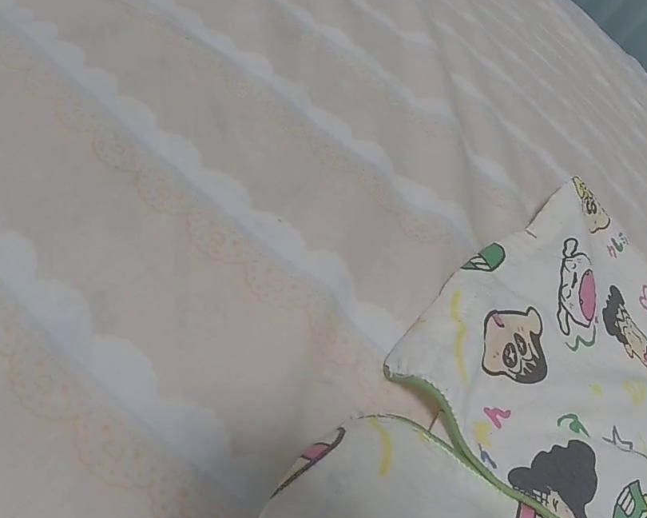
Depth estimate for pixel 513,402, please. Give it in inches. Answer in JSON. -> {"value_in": 6.1}
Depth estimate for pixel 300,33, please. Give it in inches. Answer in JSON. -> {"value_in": 10.5}
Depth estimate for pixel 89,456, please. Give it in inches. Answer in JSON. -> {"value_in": 4.2}
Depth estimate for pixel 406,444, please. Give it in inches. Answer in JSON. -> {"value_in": 5.2}
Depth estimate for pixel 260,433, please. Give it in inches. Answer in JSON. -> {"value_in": 4.9}
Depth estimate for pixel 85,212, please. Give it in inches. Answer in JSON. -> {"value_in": 5.9}
